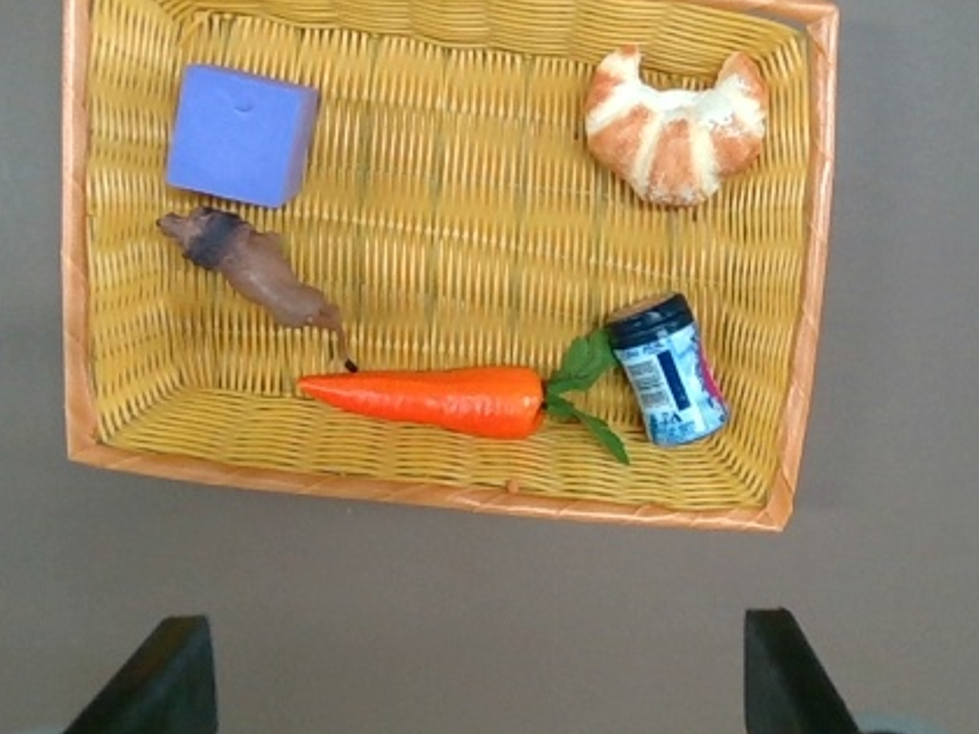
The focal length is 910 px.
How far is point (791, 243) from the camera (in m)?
0.490
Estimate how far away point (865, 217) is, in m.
0.540
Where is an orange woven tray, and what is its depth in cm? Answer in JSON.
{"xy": [455, 217], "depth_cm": 53.0}
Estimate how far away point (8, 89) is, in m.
0.521
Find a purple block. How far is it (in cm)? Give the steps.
Pixel: (243, 129)
Opposite edges: (227, 196), (254, 78)
Span in the image = √((254 − 227)² + (196 − 78)²) = 121 px
True span ≈ 6.2 cm
Depth = focal length × true span / span in the image = 910 × 6.2 / 121 = 46.6 cm
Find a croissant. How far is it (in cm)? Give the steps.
Pixel: (672, 143)
Opposite edges: (587, 122), (764, 134)
Span in the image = √((764 − 587)² + (134 − 122)²) = 177 px
True span ≈ 9.4 cm
Depth = focal length × true span / span in the image = 910 × 9.4 / 177 = 48.3 cm
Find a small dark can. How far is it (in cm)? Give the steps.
Pixel: (653, 334)
Opposite edges: (642, 302), (693, 442)
Span in the image = √((693 − 642)² + (442 − 302)²) = 149 px
True span ≈ 8.2 cm
Depth = focal length × true span / span in the image = 910 × 8.2 / 149 = 50.1 cm
